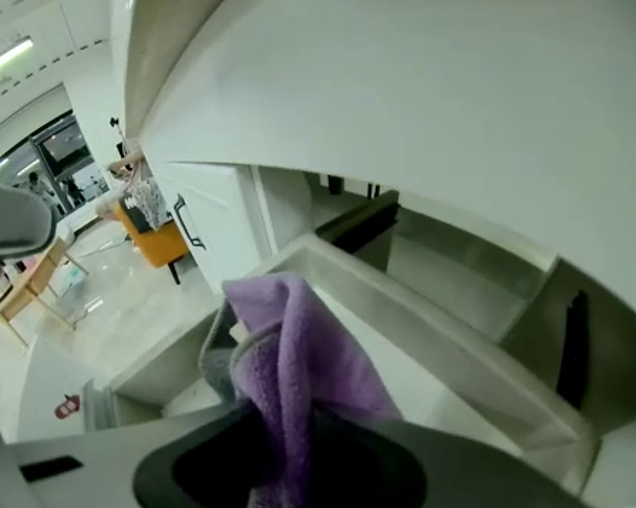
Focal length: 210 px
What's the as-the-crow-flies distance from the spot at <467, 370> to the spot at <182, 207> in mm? approx. 461 millimetres
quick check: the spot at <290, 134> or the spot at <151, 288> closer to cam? the spot at <290, 134>
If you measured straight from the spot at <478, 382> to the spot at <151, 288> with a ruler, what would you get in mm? approx. 1460 millimetres
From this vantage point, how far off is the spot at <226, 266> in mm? approx. 337 millimetres
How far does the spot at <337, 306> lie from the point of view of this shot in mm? approx. 195 millimetres
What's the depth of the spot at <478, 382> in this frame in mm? approx. 104 millimetres
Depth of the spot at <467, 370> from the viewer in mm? approx. 109 millimetres
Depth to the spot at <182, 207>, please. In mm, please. approx. 364 millimetres
